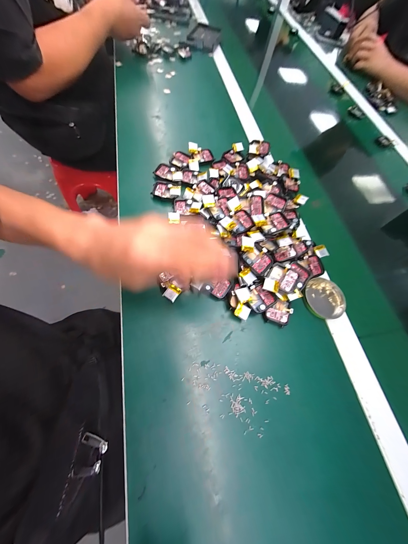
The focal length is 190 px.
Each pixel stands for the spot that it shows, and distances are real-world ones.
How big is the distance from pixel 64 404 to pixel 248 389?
288 mm

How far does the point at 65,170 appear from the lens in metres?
0.732

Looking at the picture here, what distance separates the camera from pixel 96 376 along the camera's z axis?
0.328 meters

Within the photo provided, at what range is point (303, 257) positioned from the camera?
0.318 m

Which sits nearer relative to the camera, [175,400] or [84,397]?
[175,400]

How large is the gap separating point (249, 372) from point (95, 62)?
0.786 meters

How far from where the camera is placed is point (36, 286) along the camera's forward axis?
976mm

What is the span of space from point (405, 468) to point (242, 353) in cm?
23.3

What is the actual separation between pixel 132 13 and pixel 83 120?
0.884 ft

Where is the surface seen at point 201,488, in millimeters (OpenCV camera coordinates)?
(-2, 232, 206)

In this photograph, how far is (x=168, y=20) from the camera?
0.664 m

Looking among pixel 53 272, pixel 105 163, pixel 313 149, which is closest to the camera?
pixel 105 163

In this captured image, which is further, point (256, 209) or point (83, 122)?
point (83, 122)

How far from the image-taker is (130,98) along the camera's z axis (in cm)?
48.1

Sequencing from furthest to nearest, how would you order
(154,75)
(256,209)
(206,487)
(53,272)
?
(53,272), (154,75), (256,209), (206,487)

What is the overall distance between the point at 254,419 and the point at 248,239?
0.230 m

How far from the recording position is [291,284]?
280 mm

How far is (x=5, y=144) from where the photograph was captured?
124.5cm

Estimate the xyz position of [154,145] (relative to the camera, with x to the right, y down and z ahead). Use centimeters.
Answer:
(-10.8, -27.4, 41.5)

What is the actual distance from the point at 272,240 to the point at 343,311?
157 mm

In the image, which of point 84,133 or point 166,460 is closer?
point 166,460

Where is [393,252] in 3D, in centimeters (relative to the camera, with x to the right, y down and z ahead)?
(65.9, -6.8, 66.6)

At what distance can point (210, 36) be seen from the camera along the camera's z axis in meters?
0.610
